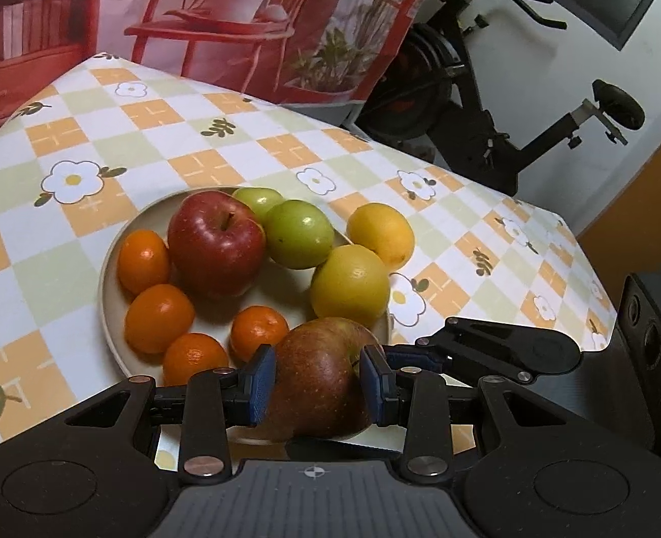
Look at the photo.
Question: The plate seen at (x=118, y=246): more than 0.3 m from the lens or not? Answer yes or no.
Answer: No

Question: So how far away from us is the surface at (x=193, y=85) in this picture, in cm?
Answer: Roughly 42.6 cm.

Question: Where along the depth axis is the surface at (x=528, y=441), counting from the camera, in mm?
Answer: Maybe 62 mm.

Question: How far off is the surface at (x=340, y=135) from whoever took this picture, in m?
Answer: That's 0.484 m.

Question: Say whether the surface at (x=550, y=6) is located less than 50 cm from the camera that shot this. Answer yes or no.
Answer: No

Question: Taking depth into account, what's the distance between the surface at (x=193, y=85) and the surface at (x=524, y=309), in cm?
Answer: Estimated: 49.4 cm.

